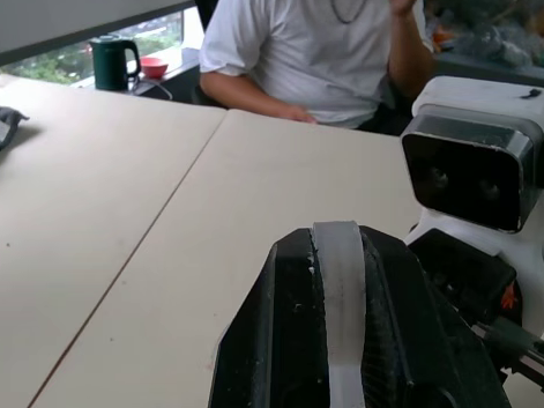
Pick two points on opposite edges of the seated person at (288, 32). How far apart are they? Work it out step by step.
Actual size ≈ 49.3 cm
Endpoints: (206, 32), (424, 32)
Apparent size = 424 − 206 = 218 px
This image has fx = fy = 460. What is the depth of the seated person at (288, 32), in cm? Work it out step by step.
Depth = focal length × actual size / apparent size = 460 × 49.3 / 218 = 104.0 cm
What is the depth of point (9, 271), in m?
0.365
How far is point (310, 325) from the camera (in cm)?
6.5
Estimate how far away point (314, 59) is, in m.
0.993
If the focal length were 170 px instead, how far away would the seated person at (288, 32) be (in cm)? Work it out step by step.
Depth = focal length × actual size / apparent size = 170 × 49.3 / 218 = 38.4 cm
